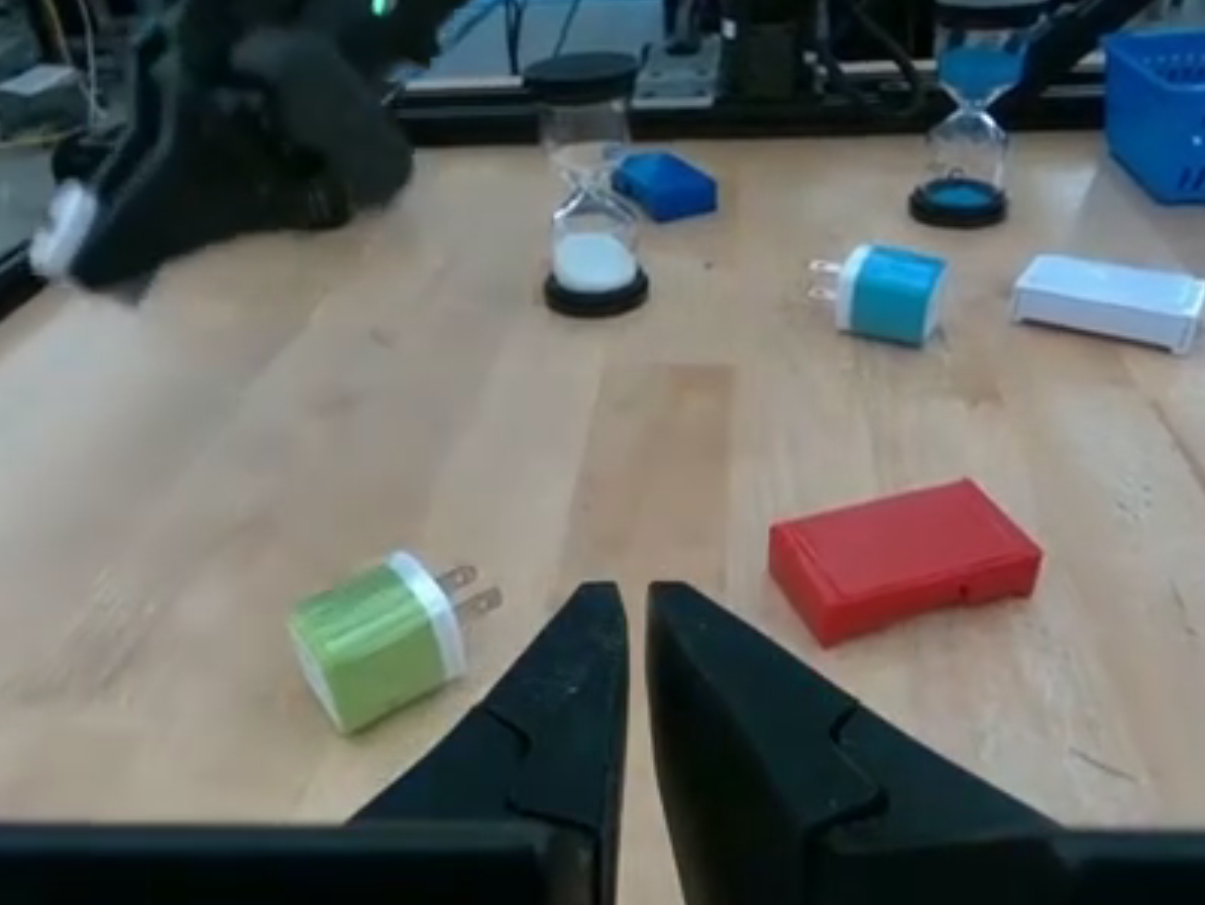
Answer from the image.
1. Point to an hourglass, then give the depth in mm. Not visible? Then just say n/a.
x=594, y=204, 414 millimeters
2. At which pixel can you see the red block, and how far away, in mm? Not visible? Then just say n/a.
x=906, y=555, 254 millimeters
